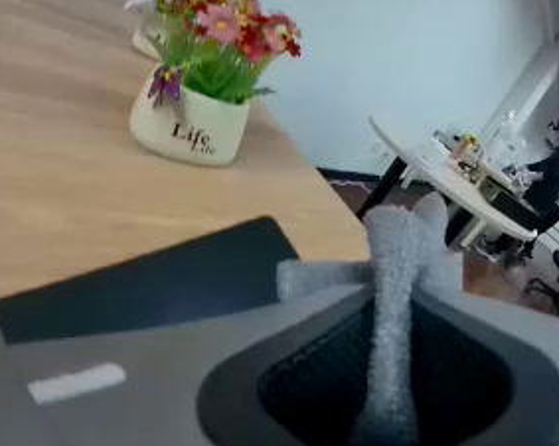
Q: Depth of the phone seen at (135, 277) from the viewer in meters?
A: 0.13
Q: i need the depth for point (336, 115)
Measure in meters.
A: 1.88
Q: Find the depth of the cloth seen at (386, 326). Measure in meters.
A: 0.10
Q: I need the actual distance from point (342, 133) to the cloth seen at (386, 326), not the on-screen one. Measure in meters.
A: 2.09
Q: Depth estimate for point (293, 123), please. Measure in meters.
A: 1.79
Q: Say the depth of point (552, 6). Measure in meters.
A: 1.65
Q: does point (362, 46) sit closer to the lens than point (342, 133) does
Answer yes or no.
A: Yes.
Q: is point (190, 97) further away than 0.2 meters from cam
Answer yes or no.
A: Yes.
